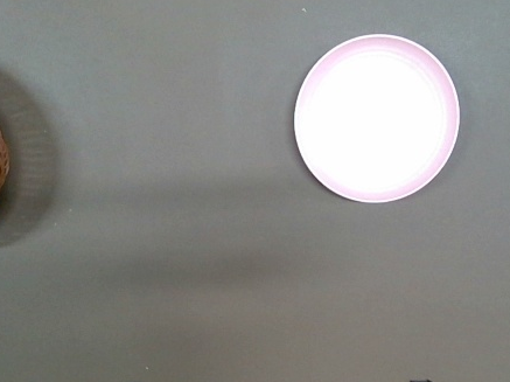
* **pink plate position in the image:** (377, 119)
